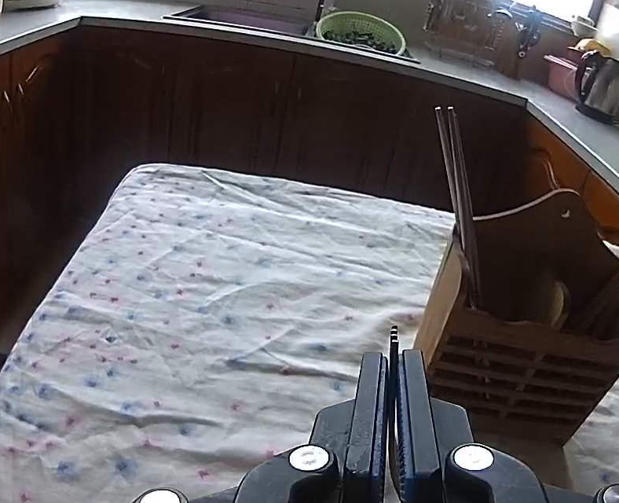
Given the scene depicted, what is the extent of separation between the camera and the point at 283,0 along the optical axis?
1.699m

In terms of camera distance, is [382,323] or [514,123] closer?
[382,323]

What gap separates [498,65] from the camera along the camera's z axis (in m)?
1.637

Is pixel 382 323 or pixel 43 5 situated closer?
pixel 382 323

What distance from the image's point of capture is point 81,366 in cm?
33.2

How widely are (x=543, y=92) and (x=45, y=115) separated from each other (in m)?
1.672

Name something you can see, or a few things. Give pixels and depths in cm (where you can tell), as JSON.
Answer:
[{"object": "cloth-covered table", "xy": [220, 323], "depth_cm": 40.1}, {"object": "sink", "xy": [283, 20]}, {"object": "wooden utensil holder", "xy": [531, 354], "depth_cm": 28.8}]

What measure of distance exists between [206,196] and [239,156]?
0.967 m

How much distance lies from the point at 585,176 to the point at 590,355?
87.4cm

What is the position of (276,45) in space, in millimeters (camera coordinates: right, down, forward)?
(-109, -582, 1296)

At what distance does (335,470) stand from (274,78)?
1393 mm

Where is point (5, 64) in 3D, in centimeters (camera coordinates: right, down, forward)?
(-77.7, -44.6, 96.8)

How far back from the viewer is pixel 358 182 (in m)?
1.531

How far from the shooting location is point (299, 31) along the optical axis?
1.575 meters

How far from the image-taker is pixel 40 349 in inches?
13.16

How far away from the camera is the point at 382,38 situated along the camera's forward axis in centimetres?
155.3

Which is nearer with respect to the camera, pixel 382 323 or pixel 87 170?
pixel 382 323

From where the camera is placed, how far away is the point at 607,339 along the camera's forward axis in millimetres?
303
